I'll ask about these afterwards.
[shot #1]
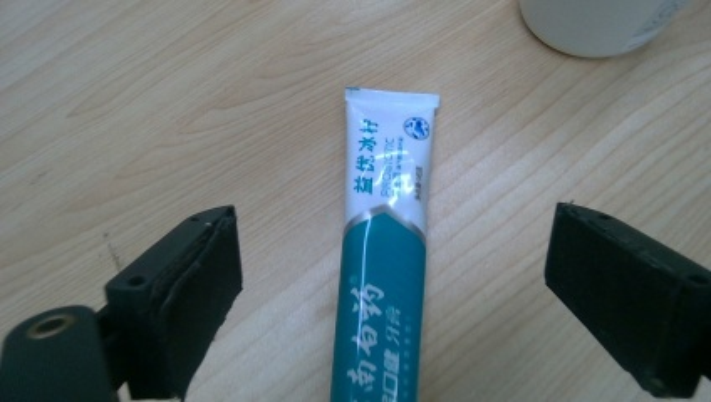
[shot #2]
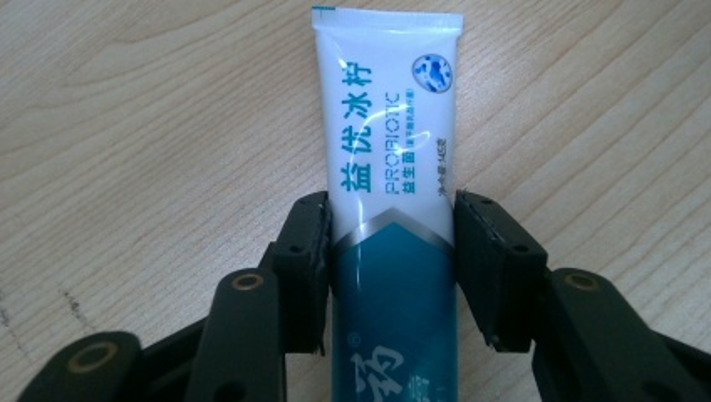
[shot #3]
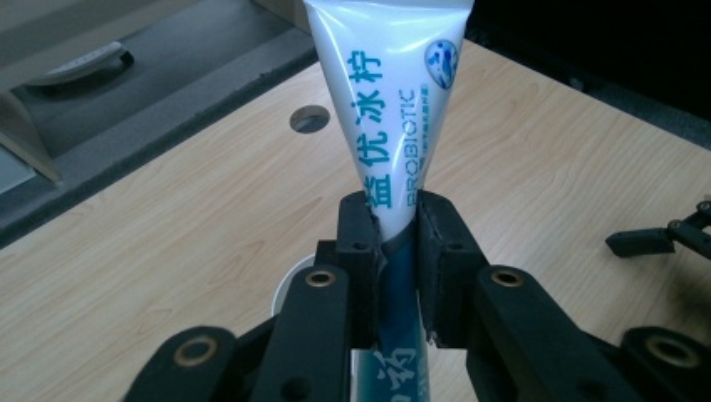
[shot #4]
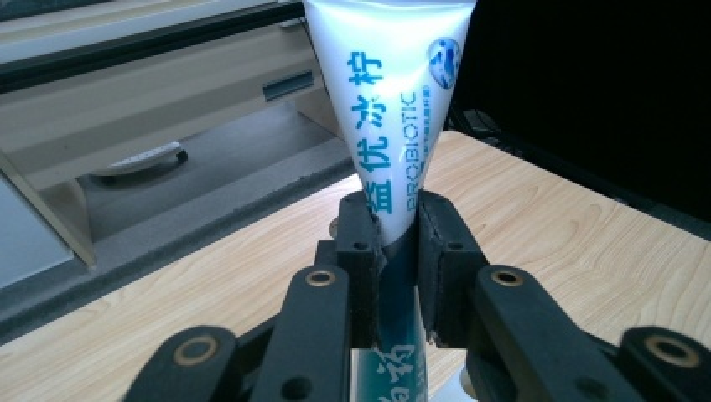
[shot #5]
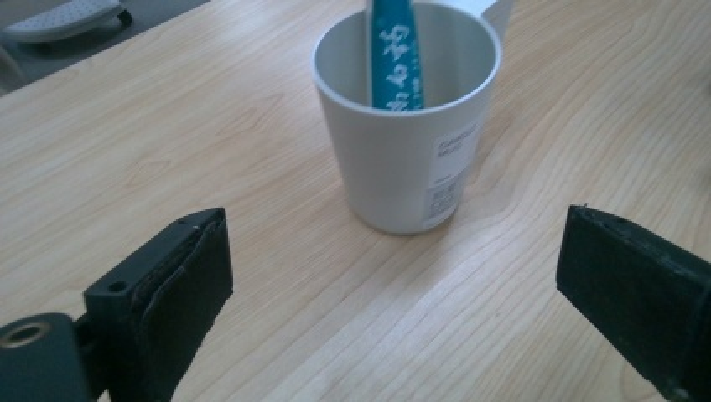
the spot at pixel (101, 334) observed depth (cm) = 6
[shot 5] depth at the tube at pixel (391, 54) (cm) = 14
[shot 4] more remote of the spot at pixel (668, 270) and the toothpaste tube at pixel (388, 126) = spot at pixel (668, 270)
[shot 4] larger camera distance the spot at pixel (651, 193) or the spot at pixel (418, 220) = spot at pixel (651, 193)
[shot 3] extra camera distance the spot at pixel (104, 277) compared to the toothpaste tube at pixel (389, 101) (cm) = 26
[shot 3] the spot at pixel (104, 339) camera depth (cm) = 31
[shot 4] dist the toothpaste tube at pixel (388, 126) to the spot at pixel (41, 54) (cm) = 110
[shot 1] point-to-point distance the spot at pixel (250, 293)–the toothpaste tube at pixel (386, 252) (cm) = 7
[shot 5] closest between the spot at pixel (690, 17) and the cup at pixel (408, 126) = cup at pixel (408, 126)
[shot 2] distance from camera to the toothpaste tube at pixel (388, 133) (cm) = 9
